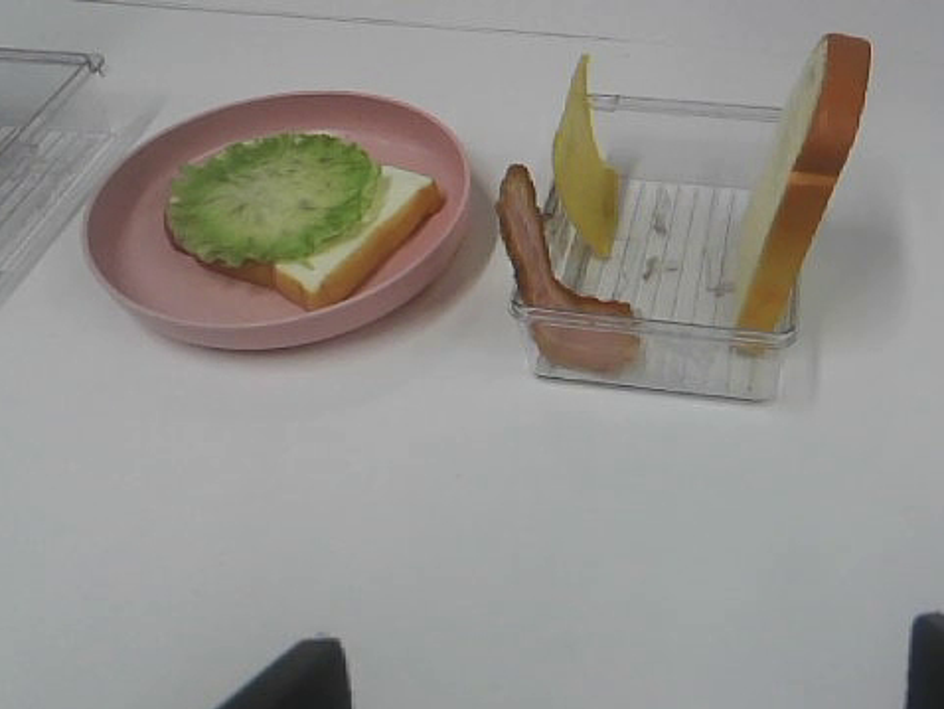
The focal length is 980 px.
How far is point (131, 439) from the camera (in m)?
0.47
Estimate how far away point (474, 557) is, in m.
0.42
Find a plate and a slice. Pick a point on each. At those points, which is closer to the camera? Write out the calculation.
Plate: at (194, 305), depth ≈ 51.5 cm
Slice: at (818, 129), depth ≈ 41.0 cm
Depths: 41.0 < 51.5
Answer: slice
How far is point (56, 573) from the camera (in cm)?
41.9
